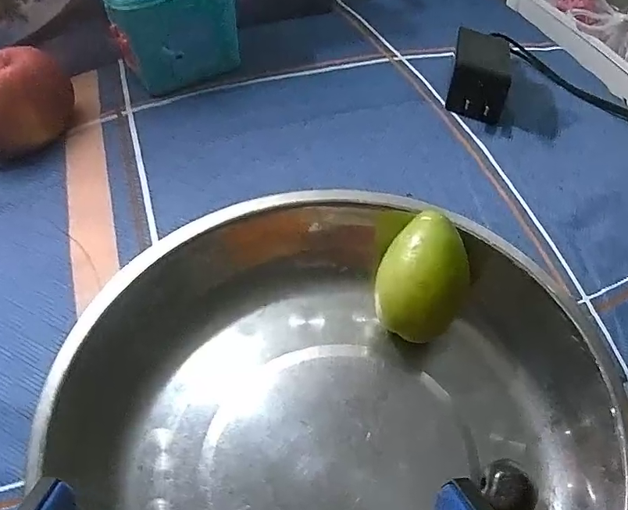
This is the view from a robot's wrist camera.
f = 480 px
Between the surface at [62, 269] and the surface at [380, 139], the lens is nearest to the surface at [62, 269].
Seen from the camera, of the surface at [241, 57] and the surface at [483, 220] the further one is the surface at [241, 57].
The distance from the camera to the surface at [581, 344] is 17.5 cm.
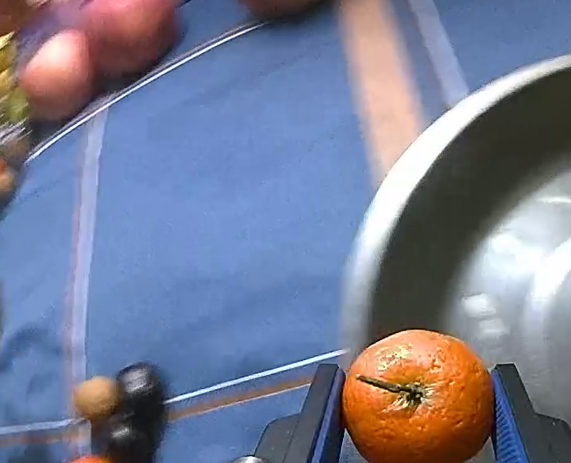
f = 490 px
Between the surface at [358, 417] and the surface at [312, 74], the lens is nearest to the surface at [358, 417].
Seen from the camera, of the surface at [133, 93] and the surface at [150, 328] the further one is the surface at [133, 93].
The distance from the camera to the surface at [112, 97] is 35.2 cm.
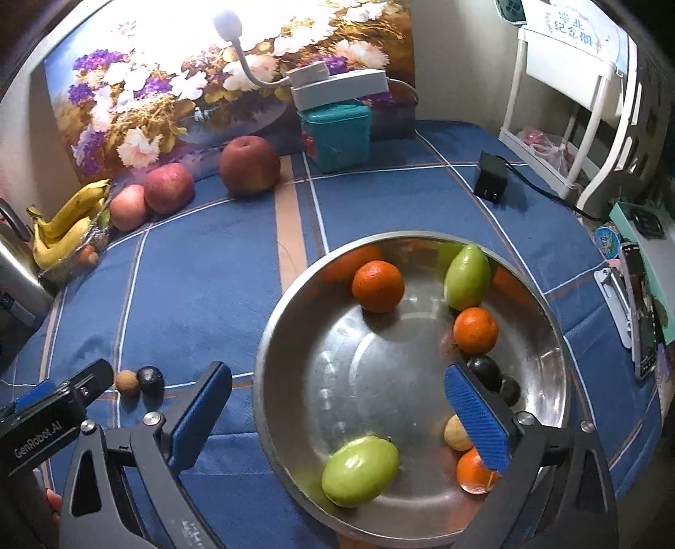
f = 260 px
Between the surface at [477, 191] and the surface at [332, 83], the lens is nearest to the surface at [332, 83].
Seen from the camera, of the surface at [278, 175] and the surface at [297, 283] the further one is the surface at [278, 175].
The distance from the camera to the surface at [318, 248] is 24.3 cm.
